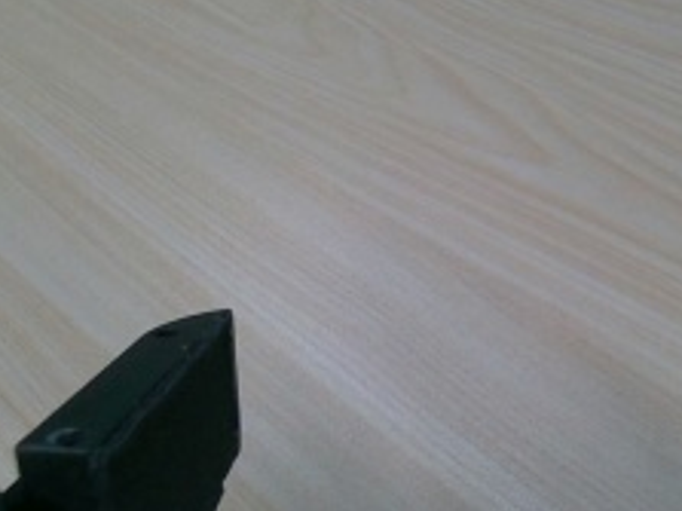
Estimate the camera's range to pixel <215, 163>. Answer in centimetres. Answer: 21.2 cm
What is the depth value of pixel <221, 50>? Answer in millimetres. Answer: 253 mm
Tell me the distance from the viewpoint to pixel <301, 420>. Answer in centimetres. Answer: 15.2 cm
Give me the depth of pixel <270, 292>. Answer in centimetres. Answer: 17.7 cm
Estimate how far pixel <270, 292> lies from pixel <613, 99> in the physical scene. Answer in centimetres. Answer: 13.8 cm
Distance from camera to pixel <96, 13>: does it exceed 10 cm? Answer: Yes
